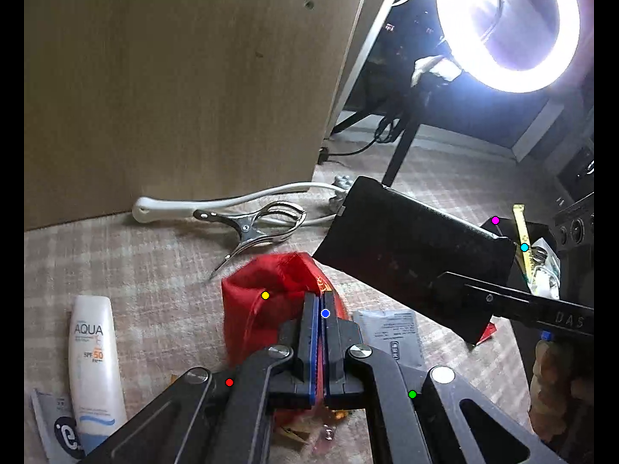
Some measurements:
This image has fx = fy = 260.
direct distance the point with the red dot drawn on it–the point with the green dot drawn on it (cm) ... 5.4
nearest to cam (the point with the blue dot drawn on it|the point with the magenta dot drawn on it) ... point with the blue dot drawn on it
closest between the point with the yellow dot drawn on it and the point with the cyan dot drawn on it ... point with the yellow dot drawn on it
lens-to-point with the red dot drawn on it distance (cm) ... 6.8
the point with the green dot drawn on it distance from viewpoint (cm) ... 6.0
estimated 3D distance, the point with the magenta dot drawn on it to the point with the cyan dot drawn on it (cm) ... 9.2
